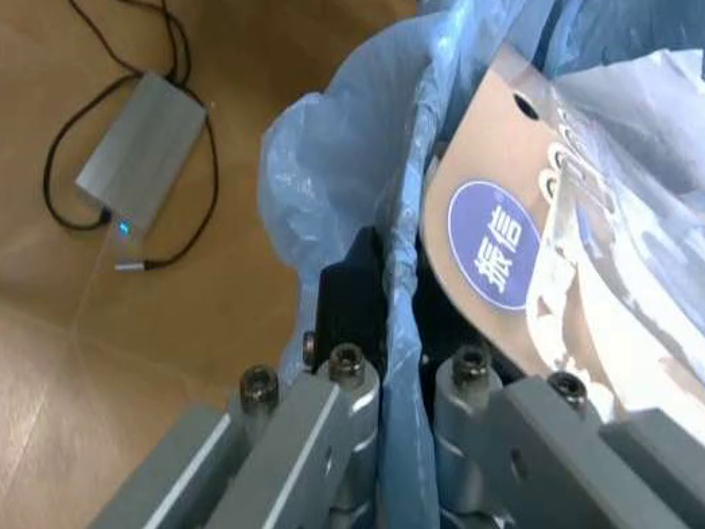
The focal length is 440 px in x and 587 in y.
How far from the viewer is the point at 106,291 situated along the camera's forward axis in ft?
2.598

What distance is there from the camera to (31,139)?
0.813 meters

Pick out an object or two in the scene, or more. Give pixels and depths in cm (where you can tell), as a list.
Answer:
- power adapter [143, 152]: 85.7 cm
- blue-labelled card [499, 238]

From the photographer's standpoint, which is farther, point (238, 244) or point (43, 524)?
point (238, 244)

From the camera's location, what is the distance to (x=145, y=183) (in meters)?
0.847

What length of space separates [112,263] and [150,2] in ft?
1.638

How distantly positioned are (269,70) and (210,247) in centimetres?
39.9

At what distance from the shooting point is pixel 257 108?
41.17 inches

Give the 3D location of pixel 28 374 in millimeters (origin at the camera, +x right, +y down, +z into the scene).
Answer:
(-529, 135, 707)

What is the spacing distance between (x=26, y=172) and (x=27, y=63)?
0.186m

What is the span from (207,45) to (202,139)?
206mm

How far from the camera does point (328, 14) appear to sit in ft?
4.064

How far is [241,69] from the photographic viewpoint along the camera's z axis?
1.059 meters

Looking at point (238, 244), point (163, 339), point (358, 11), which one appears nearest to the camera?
point (163, 339)

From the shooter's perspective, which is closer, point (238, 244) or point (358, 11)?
point (238, 244)

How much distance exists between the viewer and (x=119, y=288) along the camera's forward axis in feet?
2.633

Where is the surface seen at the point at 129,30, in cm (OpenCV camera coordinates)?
(-49.8, -39.3, 96.3)

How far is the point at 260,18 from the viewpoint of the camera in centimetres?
112.9
